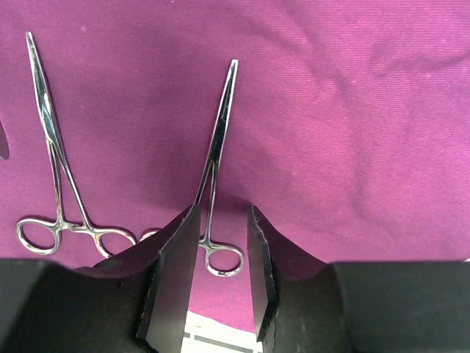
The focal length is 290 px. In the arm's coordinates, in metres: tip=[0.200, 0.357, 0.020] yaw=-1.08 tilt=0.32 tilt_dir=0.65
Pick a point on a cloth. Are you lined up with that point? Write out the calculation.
Cloth: at (348, 141)
Going straight down, the gripper lands at: (223, 209)
Error right in the picture: about 0.057 m
Error up in the picture: about 0.041 m
Picture right, in the arm's axes = (cos(yaw), sin(yaw)) = (cos(-1.08), sin(-1.08)) = (0.471, -0.882)
Picture up, in the arm's axes = (-sin(yaw), cos(yaw)) = (0.882, 0.471)
Move = error right * picture right + error up * picture up = 0.057 * (0.471, -0.882) + 0.041 * (0.882, 0.471) = (0.063, -0.031) m
Target = tip + move = (0.200, 0.357) + (0.063, -0.031) = (0.263, 0.326) m
Distance to move = sqrt(0.063^2 + (-0.031)^2) = 0.070 m
Lined up (within 0.02 m)? 0.070 >= 0.02, so no
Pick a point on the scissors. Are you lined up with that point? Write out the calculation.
Scissors: at (49, 124)
Going straight down, the gripper lands at: (223, 209)
Error right in the picture: about -0.076 m
Error up in the picture: about 0.047 m
Picture right, in the arm's axes = (cos(yaw), sin(yaw)) = (cos(-1.08), sin(-1.08)) = (0.471, -0.882)
Picture up, in the arm's axes = (-sin(yaw), cos(yaw)) = (0.882, 0.471)
Move = error right * picture right + error up * picture up = -0.076 * (0.471, -0.882) + 0.047 * (0.882, 0.471) = (0.006, 0.089) m
Target = tip + move = (0.200, 0.357) + (0.006, 0.089) = (0.206, 0.446) m
Distance to move = sqrt(0.006^2 + 0.089^2) = 0.089 m
Lined up (within 0.02 m)? 0.089 >= 0.02, so no
